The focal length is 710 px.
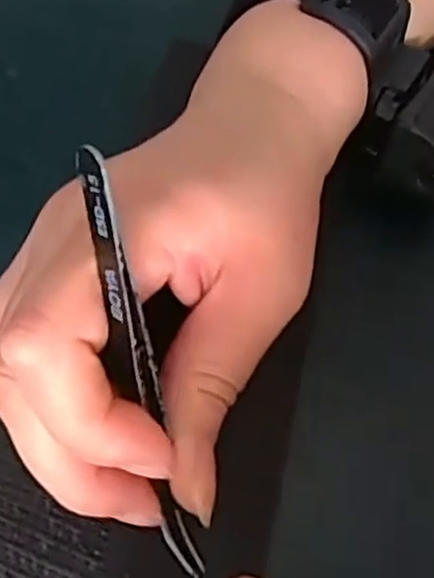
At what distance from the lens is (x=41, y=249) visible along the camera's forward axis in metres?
0.18

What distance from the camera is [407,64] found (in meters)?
0.27

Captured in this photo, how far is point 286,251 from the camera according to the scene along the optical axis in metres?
0.20

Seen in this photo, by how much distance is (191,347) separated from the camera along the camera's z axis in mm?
194

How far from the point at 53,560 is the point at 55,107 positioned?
6.72 inches

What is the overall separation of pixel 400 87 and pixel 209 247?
12.3 centimetres

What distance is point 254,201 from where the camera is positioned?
19.2 cm

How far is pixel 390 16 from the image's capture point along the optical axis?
252 mm

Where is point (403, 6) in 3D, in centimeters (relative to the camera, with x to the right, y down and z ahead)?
(6.8, -10.2, 25.7)

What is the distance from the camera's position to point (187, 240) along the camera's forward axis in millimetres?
182

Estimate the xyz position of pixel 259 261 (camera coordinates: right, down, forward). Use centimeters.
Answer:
(1.1, -0.8, 19.5)

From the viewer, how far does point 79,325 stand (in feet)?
0.53

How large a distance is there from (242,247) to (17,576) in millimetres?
101

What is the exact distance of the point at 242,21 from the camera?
0.25 meters

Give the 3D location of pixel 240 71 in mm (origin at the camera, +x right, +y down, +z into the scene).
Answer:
(9, -73, 237)
